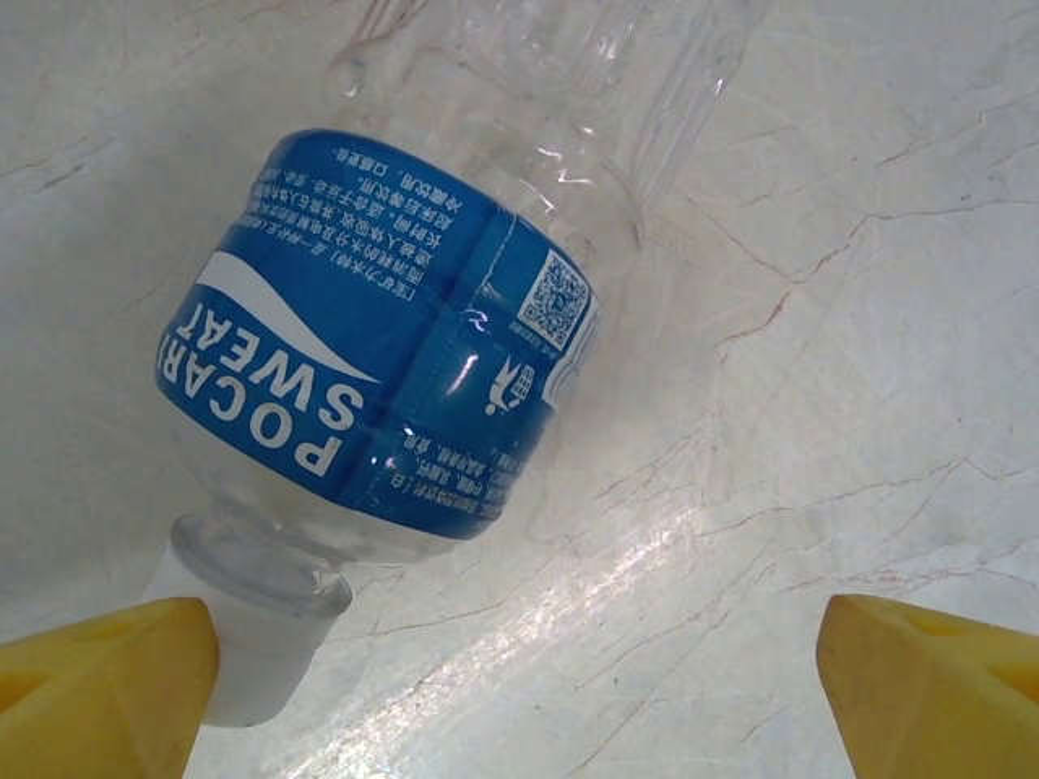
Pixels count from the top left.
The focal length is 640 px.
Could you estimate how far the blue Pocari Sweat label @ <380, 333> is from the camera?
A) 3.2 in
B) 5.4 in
A

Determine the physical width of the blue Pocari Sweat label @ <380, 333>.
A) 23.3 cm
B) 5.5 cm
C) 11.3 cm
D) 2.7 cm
B

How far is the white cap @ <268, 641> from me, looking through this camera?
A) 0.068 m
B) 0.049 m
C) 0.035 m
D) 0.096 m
D

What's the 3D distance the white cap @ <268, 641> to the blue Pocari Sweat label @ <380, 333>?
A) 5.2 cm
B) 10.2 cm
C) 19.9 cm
A

